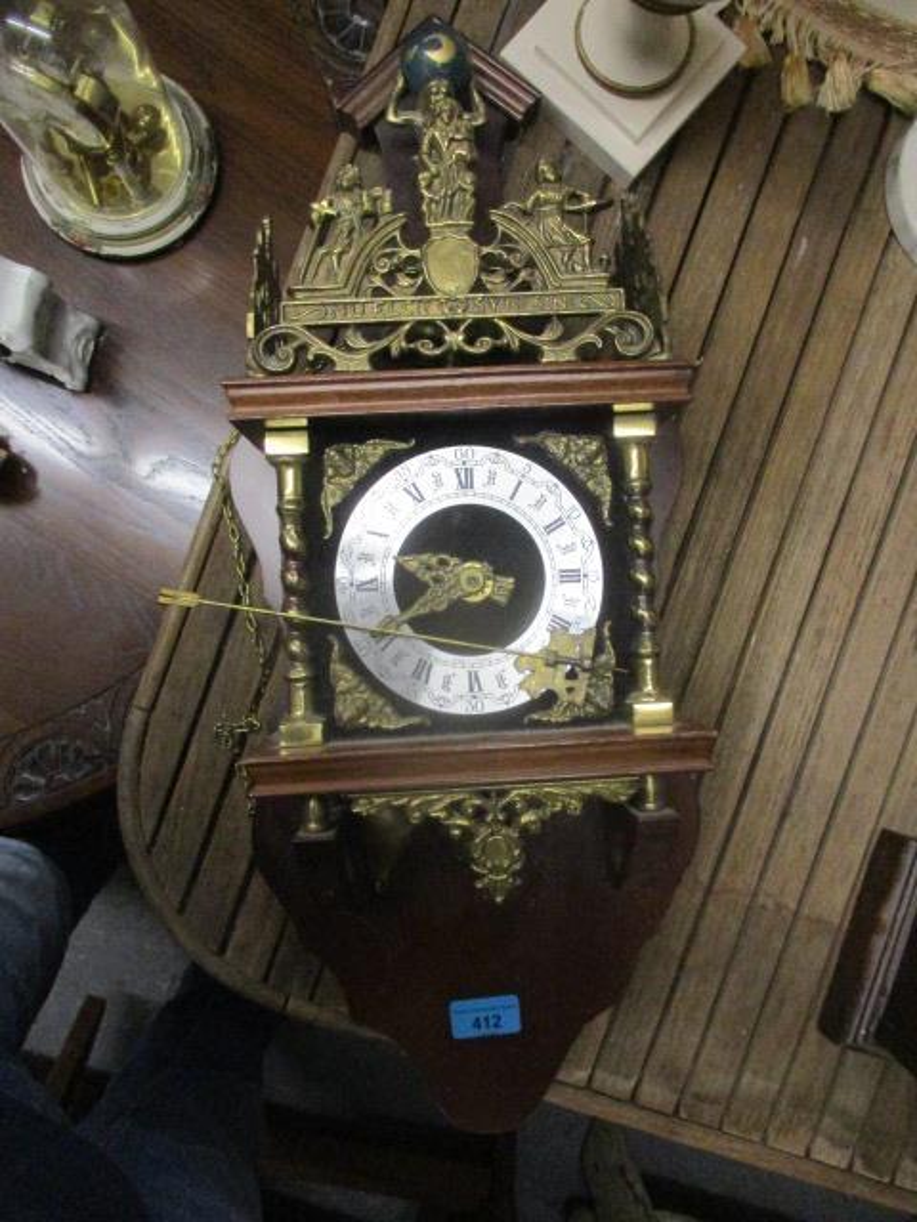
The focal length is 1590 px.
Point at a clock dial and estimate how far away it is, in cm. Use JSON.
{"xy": [465, 573], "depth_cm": 85.3}
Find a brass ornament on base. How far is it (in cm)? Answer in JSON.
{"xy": [497, 820], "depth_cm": 86.9}
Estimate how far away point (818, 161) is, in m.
1.05
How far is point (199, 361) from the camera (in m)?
1.13
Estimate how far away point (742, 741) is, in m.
1.05
